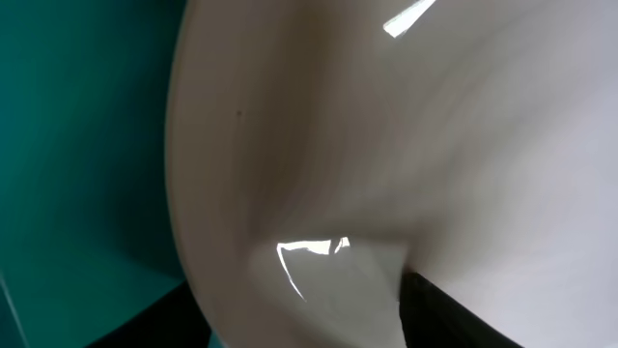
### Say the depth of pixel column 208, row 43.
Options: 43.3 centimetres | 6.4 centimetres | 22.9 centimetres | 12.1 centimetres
6.4 centimetres

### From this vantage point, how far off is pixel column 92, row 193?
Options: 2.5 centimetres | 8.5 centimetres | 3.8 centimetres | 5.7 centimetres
8.5 centimetres

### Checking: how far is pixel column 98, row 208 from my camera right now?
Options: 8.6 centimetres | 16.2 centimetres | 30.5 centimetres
8.6 centimetres

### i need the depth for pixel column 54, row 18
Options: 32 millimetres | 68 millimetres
68 millimetres

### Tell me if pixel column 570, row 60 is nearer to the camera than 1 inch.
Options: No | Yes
No

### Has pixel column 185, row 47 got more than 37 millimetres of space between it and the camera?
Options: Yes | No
Yes

